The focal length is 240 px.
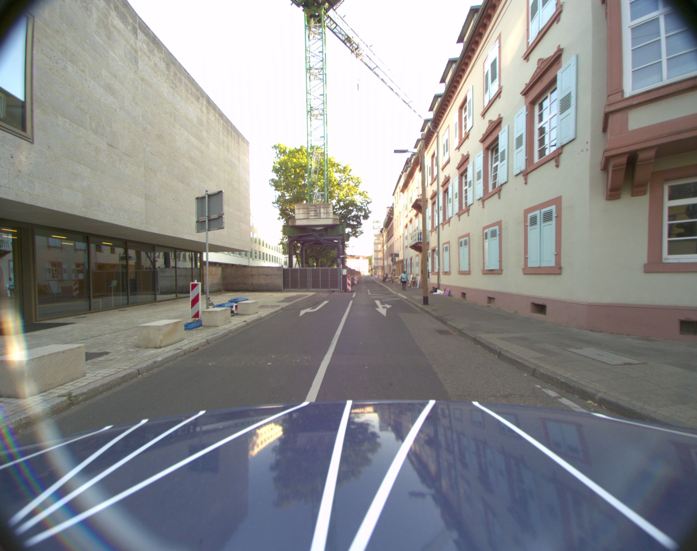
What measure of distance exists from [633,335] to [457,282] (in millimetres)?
8311

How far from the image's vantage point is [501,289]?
8931mm

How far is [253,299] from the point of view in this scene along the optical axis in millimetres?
15004

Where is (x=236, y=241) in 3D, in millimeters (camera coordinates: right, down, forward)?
(-6919, -2230, 14983)

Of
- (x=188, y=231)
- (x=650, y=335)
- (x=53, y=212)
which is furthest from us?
(x=188, y=231)

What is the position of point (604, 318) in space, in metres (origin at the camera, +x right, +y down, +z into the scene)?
(5.47, 0.86, 5.25)

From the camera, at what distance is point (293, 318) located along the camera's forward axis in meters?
9.40

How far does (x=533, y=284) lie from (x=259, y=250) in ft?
172

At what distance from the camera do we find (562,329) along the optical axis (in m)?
6.09

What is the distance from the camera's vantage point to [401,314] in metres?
9.76

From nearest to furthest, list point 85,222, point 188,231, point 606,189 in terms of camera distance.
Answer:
point 606,189 < point 85,222 < point 188,231

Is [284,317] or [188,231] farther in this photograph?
[188,231]

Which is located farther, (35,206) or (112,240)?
(112,240)

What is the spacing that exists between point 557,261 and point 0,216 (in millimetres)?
13624

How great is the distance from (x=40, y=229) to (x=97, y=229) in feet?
4.81

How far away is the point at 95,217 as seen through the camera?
6.91m

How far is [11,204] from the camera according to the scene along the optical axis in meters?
5.10

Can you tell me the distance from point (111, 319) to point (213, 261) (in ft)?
83.3

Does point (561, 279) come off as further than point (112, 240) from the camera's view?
No

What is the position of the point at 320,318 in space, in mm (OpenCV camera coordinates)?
(-1075, 1503, 9051)

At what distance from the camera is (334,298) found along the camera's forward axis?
16.2 m

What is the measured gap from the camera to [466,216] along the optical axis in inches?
466

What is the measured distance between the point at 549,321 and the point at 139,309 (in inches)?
606
